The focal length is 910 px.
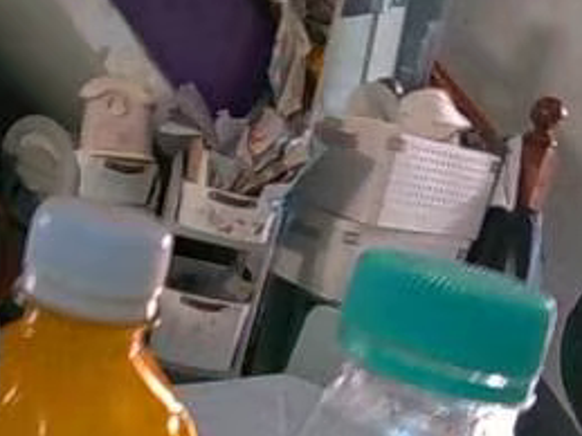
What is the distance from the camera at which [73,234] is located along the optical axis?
0.168 meters

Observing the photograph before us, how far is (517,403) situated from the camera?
0.119 metres

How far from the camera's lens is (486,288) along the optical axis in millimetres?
117

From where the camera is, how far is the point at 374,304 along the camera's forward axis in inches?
4.68

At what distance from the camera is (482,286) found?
0.386 feet

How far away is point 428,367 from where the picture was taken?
0.380 ft

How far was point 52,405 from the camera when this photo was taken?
0.164 m
